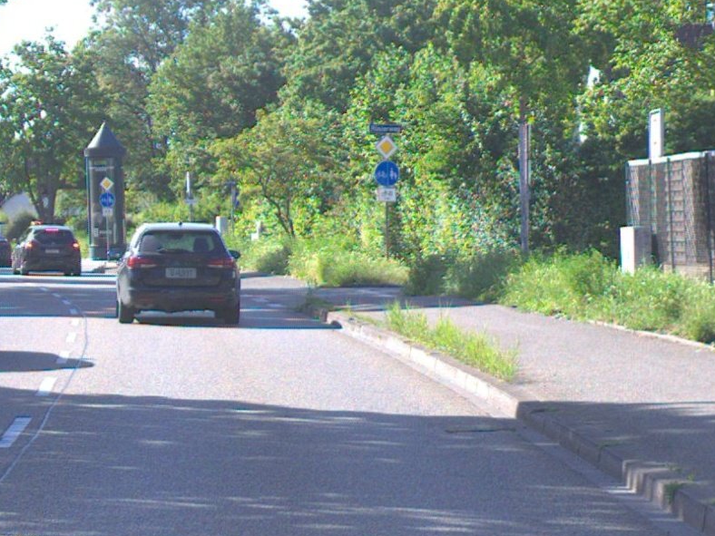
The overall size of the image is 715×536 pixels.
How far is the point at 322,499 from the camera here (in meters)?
17.0

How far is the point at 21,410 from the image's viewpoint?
80.7 feet

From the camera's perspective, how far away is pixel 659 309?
1472 inches

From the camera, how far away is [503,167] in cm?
7215

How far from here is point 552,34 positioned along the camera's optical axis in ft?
163

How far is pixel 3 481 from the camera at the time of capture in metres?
18.1

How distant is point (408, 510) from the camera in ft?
54.0

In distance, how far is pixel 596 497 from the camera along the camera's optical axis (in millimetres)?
17266

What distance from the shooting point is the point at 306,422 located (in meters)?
23.3

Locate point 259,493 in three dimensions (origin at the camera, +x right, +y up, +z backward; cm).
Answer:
(-54, -126, -1739)
